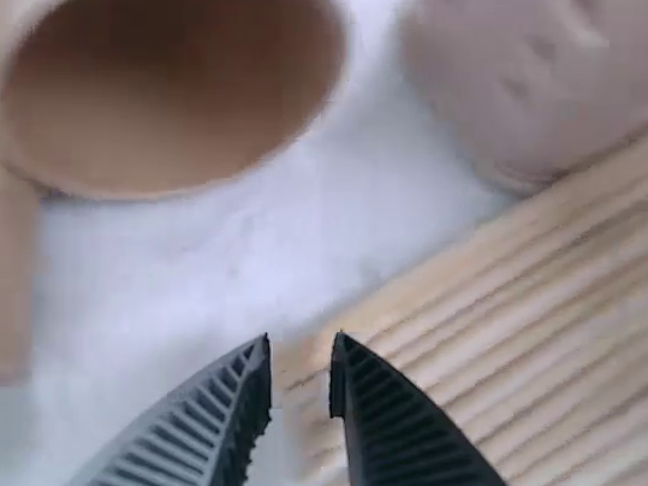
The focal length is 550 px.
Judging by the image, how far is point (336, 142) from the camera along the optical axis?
0.140m

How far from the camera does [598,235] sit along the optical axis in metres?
0.134

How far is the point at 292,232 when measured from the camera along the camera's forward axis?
0.137 meters

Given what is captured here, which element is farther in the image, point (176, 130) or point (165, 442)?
point (176, 130)

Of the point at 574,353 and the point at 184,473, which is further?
the point at 574,353

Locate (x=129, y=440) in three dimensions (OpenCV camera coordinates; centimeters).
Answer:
(-3.3, 3.4, 9.1)

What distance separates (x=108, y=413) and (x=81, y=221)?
4.9 cm

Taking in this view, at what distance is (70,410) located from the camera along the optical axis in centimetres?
13.4

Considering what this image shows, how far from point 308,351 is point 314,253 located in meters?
0.024

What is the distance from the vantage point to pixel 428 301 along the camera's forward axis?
0.439 ft

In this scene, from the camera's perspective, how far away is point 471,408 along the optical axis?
0.427 ft

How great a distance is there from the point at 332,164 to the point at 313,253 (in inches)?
0.91

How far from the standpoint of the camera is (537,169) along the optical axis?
135 mm

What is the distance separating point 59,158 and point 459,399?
0.105 metres

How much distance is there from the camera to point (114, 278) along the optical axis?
13.7cm

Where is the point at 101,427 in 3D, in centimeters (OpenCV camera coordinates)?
(-5.5, 4.6, 13.3)
